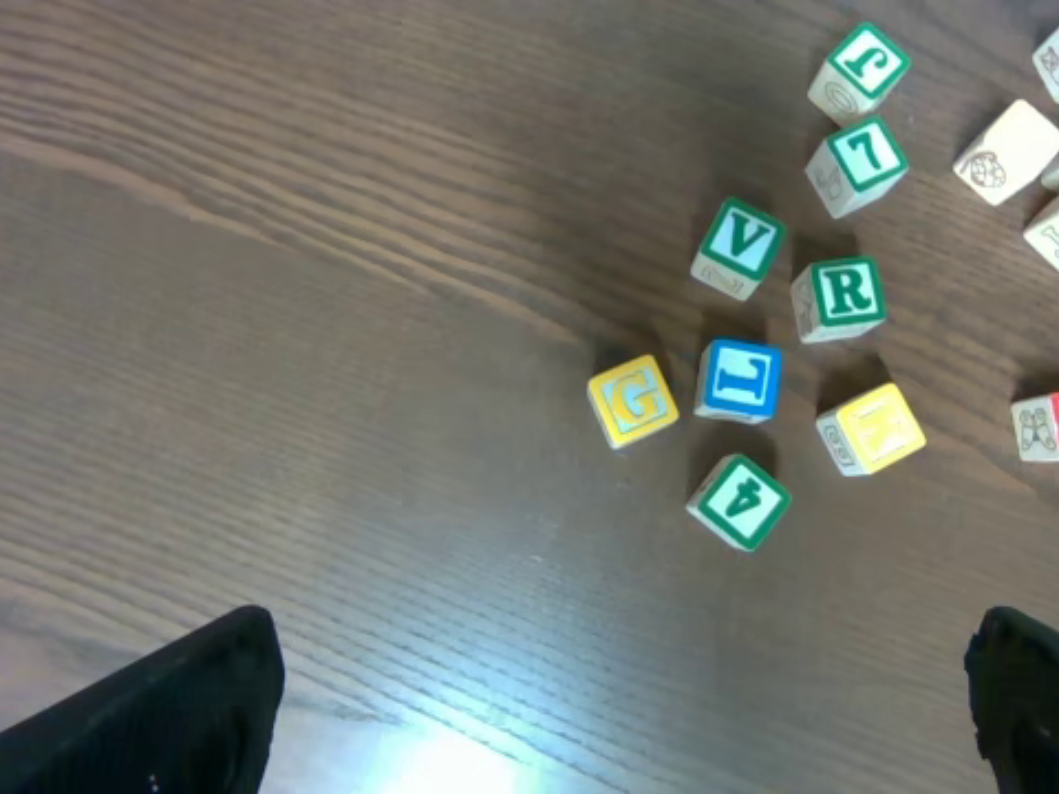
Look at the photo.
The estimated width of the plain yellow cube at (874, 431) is 3.9 cm.
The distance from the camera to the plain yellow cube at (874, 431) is 30.6 cm.
